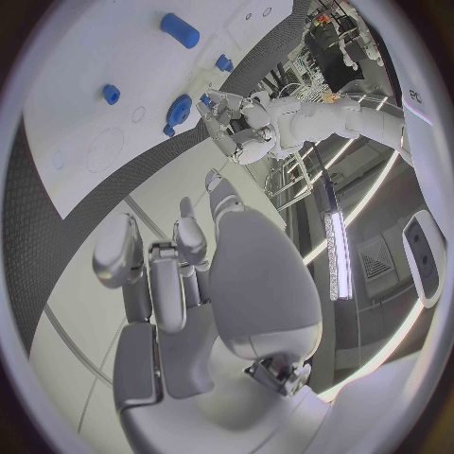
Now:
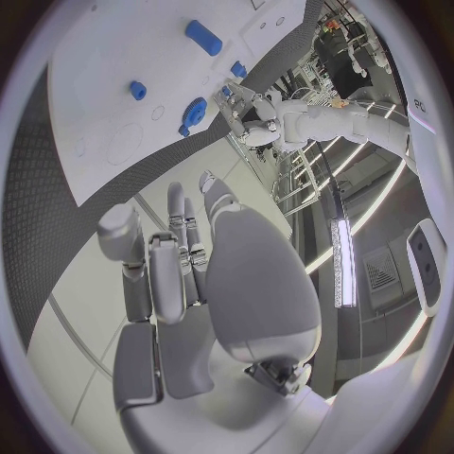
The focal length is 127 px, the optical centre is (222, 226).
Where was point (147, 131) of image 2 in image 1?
[128, 135]
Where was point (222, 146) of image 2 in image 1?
[212, 145]
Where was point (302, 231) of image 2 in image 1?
[295, 225]
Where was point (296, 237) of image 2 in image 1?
[290, 231]
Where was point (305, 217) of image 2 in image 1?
[298, 210]
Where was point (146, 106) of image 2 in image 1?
[124, 109]
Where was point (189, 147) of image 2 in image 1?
[177, 146]
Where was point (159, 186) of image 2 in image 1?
[146, 190]
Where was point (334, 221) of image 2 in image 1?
[327, 215]
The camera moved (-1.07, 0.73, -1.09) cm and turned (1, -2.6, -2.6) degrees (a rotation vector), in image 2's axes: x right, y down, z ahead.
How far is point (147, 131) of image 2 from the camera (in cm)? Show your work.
Match in image 1: (128, 135)
Lens distortion: too large to triangulate
Depth ≈ 16.8 cm
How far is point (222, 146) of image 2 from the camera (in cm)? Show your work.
Match in image 1: (212, 145)
Lens distortion: too large to triangulate
Depth ≈ 122.4 cm
